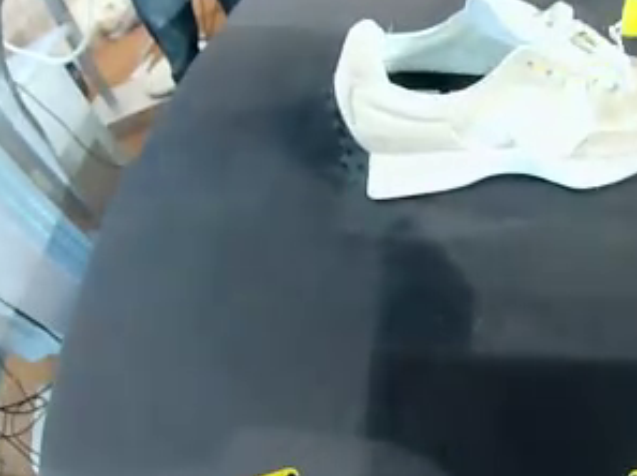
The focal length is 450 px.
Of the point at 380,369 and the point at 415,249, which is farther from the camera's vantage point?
the point at 415,249

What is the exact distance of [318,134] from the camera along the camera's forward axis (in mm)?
398

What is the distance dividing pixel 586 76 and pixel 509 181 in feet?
0.340

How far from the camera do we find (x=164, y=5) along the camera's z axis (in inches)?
44.04

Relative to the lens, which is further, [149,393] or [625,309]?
[149,393]

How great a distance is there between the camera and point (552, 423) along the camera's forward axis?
0.719 feet

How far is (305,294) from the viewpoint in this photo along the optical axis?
0.314 m

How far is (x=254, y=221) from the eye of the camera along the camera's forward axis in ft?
1.191

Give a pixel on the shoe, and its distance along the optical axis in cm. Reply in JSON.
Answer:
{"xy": [509, 110], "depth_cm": 25.9}

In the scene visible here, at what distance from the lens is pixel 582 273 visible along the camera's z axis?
263 mm

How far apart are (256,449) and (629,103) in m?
0.348

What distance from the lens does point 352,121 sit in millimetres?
298

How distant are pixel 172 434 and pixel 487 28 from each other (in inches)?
13.89

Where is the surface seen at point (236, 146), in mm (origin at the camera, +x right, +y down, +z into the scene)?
(-80, -86, 420)

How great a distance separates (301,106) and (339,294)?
0.684 ft

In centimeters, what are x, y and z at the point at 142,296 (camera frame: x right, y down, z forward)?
(-15.1, 4.2, 35.9)

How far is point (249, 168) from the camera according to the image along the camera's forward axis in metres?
0.399

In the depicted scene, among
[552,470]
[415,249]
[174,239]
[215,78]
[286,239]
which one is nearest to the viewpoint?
[552,470]
